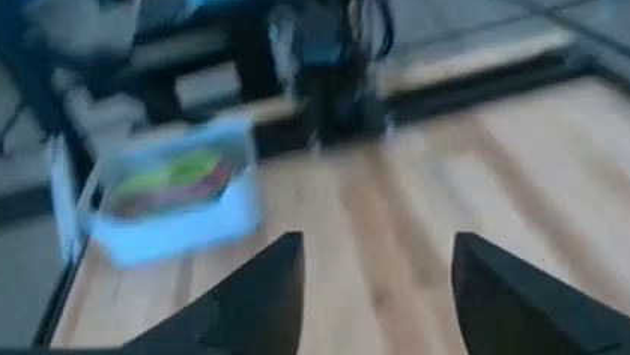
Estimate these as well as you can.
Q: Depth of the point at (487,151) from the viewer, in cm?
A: Its depth is about 60.8 cm.
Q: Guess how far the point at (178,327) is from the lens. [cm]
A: I'd estimate 6.6 cm.
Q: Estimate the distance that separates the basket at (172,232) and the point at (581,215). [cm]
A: They're about 43.6 cm apart.
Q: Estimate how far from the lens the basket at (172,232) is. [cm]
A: Maybe 55.0 cm.
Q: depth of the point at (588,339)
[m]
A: That's 0.061 m.
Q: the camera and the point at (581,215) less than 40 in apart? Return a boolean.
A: true
